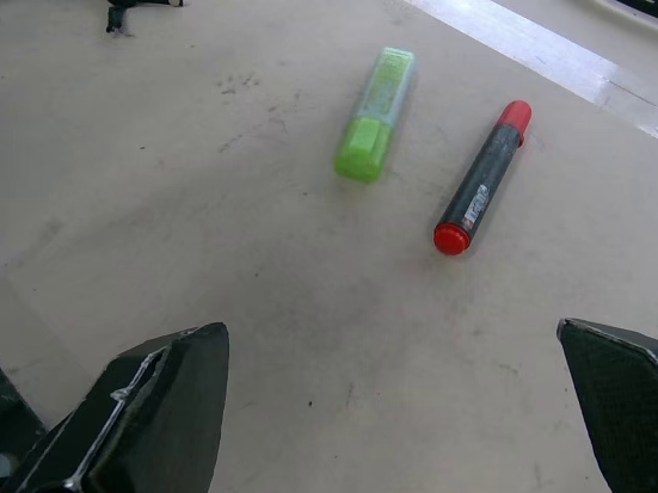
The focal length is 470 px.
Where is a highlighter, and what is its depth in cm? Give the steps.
Position in the image: (375, 113)
Endpoints: (356, 107), (398, 121)
Size in the image = √((398 - 356)² + (121 - 107)²) = 44 px
Actual size ≈ 2.2 cm
Depth = focal length × actual size / size in the image = 470 × 2.2 / 44 = 23.5 cm
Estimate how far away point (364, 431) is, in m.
0.169
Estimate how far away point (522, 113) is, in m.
0.237
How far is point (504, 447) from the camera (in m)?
0.168
